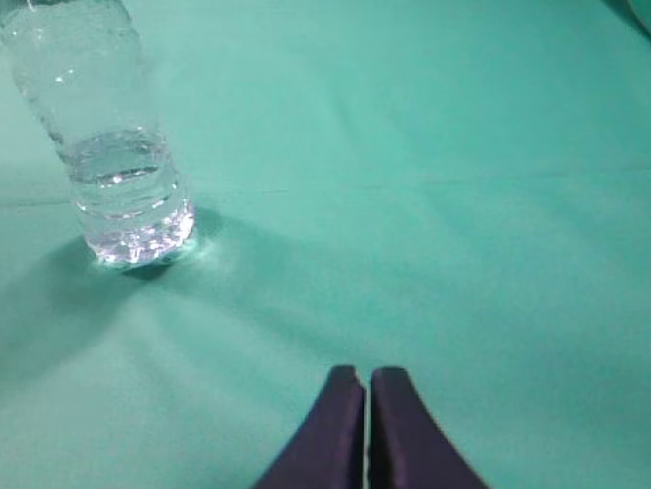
**Can you tell me whether the surface at (370, 167) or the surface at (85, 156) is closer to the camera?**
Of the surface at (370, 167) and the surface at (85, 156), the lower depth value goes to the surface at (85, 156).

**depth check: the surface at (390, 232) vs the surface at (348, 22), which is farther**
Ranking the surface at (390, 232) and the surface at (348, 22) by depth, the farther comes out as the surface at (348, 22).

**From where this photo was taken, how far away is the surface at (485, 190)?**
Along the camera's viewing axis, the surface at (485, 190) is 14.2 in out.

